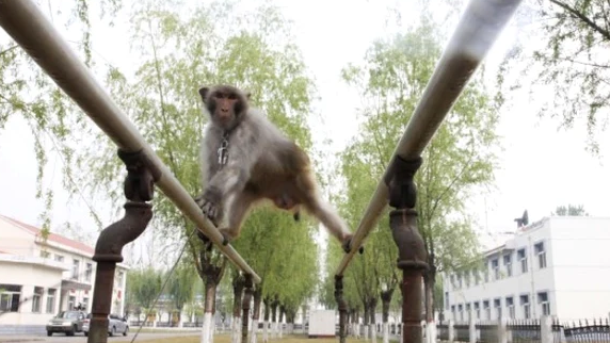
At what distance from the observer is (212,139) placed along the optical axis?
12.4 feet

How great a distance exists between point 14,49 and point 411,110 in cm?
925

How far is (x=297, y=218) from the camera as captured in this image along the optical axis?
432cm

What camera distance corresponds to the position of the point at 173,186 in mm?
2351

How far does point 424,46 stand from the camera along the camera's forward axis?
13.4 m

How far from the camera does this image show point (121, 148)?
6.71 feet

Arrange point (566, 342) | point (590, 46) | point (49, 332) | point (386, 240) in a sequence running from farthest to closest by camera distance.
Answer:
point (49, 332)
point (386, 240)
point (566, 342)
point (590, 46)

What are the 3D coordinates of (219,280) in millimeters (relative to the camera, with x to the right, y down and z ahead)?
(-2245, 2861, 14241)

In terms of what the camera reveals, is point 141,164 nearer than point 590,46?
Yes

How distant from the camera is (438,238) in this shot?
19.8m

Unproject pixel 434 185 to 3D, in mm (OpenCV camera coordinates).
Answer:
(3403, 378, 14206)

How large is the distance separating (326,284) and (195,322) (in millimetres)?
36738

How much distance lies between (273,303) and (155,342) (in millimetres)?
12650

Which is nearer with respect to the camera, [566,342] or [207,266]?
[566,342]

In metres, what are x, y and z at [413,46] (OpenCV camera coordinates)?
(2.72, -3.14, 13.63)

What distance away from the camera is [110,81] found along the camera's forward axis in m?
10.6

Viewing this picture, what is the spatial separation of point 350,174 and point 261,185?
44.4ft

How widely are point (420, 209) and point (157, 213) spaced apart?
670cm

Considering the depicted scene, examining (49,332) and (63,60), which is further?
(49,332)

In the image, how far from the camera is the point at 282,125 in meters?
13.7

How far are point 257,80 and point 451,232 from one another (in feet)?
36.5

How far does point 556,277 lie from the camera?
26529 millimetres

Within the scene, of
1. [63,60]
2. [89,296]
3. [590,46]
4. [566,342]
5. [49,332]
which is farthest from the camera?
[89,296]
